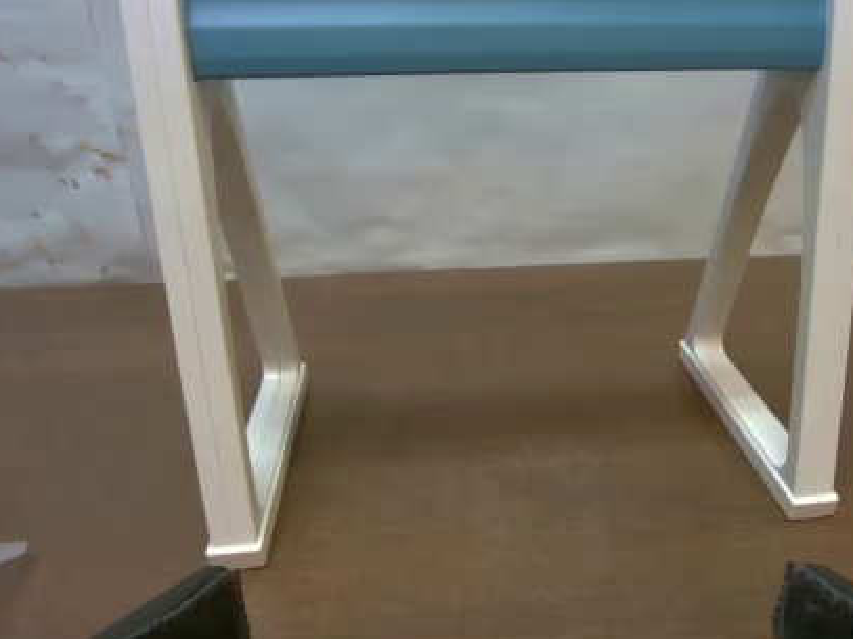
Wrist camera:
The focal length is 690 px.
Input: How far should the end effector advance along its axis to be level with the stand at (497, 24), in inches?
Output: 9.1 in
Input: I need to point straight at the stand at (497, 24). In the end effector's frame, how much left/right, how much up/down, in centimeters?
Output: left: 1.0 cm / up: 6.3 cm
